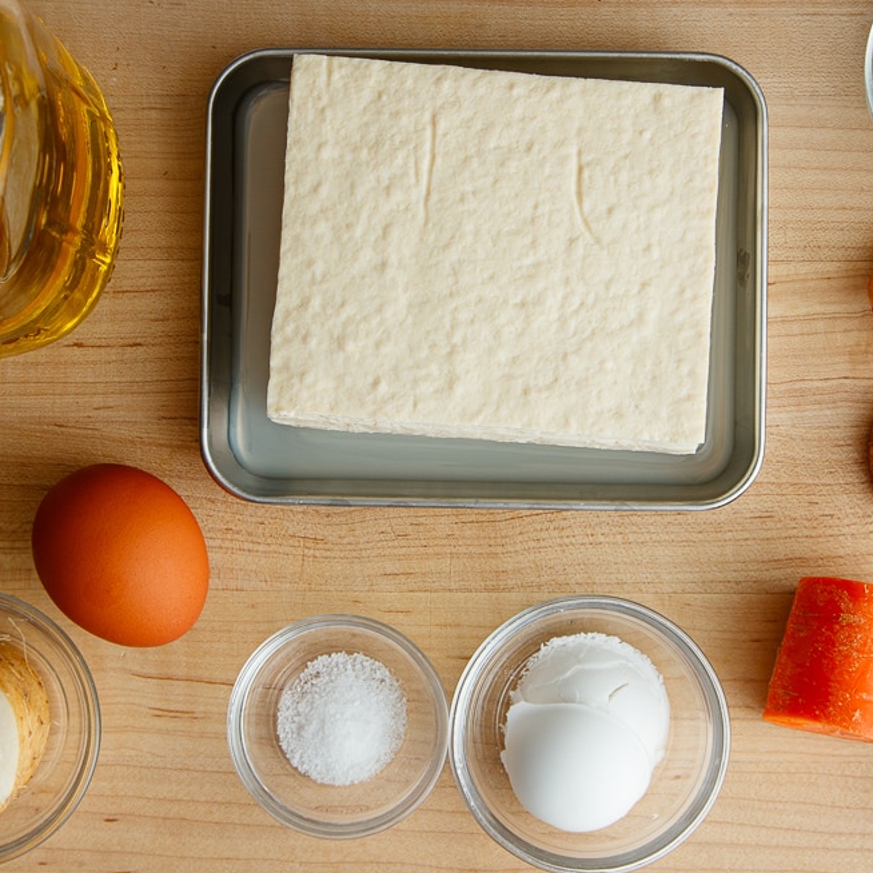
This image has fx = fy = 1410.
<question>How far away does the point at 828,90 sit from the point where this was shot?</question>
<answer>434 mm</answer>
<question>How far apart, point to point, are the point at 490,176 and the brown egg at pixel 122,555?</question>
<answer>150 mm</answer>
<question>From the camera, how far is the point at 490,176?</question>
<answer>408 mm</answer>
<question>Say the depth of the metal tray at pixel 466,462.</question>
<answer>432 mm</answer>
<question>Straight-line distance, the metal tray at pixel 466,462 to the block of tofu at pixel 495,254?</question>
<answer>66 mm</answer>
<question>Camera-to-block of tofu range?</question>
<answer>406 mm</answer>
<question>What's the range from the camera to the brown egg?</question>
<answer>394 mm</answer>
